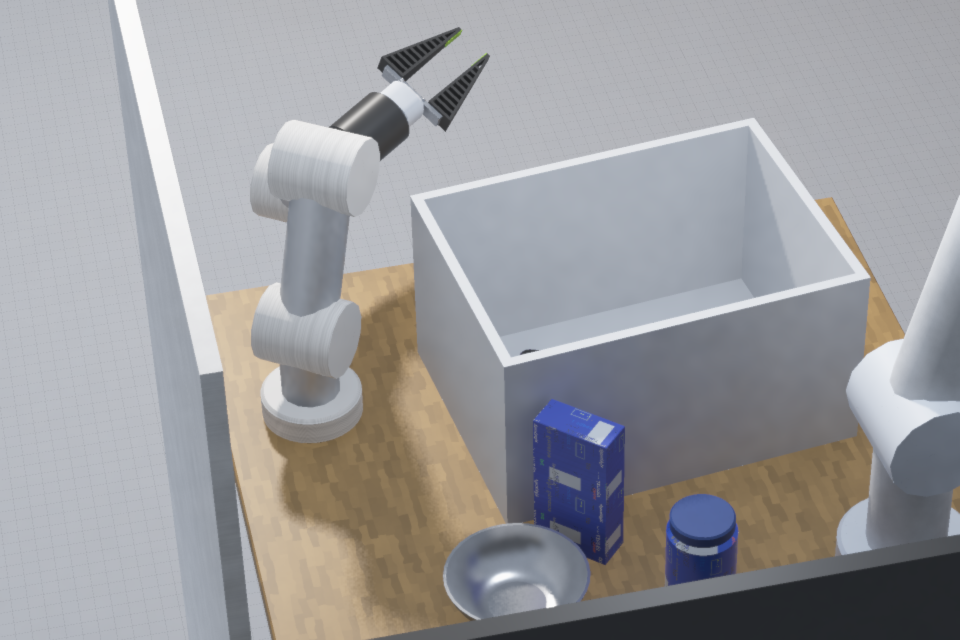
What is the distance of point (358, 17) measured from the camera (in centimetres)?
526.7

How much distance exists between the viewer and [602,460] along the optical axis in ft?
9.207

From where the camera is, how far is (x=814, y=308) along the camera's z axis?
290.1cm

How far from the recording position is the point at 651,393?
2.897 metres

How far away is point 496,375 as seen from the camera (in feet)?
9.323

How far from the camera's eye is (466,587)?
2.858 metres

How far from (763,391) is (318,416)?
0.478 m

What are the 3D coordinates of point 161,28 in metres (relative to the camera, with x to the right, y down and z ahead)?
(-0.593, -0.543, 5.254)

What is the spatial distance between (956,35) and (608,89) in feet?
2.170

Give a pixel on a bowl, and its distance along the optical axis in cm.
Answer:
(515,571), 288.6 cm

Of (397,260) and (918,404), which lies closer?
(918,404)

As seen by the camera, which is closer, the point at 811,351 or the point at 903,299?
the point at 811,351

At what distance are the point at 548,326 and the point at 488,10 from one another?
7.115ft

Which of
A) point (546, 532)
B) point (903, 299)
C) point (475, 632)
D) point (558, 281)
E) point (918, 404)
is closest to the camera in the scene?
point (475, 632)

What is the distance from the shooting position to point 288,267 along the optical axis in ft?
9.752

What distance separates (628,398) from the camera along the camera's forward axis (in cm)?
289.0

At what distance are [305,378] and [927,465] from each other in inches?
27.11

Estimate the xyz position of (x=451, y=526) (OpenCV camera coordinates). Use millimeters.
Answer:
(-30, 216, 2948)
